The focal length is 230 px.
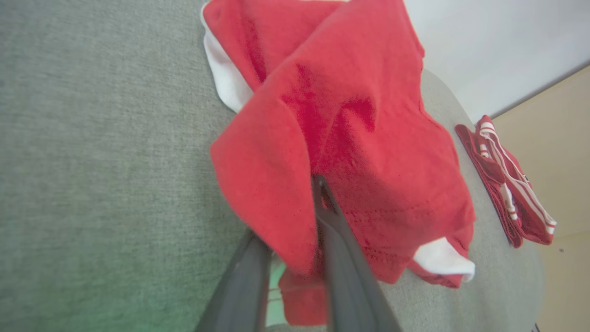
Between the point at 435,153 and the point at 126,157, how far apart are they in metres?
0.132

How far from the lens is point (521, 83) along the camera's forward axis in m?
0.781

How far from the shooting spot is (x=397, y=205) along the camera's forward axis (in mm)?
90

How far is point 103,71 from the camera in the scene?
0.096 meters

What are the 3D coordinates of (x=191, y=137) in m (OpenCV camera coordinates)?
(-0.050, -0.018, 0.106)

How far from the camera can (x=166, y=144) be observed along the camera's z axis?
0.098 metres

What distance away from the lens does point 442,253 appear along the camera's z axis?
0.122m

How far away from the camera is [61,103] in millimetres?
82

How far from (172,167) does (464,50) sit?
0.828 metres

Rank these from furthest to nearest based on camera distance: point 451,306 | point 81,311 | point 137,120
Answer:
1. point 451,306
2. point 137,120
3. point 81,311

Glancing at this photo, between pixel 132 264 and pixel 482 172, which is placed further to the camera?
pixel 482 172

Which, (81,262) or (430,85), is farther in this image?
(430,85)

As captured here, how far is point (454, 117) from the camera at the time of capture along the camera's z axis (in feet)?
1.199

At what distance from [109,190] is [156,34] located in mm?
92

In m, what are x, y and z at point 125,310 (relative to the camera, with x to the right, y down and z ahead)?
(-0.058, 0.046, 0.072)

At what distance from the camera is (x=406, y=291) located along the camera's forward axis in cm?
14.7

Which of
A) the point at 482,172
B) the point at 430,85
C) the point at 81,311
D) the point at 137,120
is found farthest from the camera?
the point at 430,85

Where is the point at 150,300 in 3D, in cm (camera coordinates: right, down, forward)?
(-5.2, 4.5, 7.6)

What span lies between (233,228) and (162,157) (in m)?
0.044

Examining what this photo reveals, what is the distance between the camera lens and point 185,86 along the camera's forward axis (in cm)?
11.5

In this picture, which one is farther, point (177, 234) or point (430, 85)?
point (430, 85)

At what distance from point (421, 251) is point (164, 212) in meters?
0.123
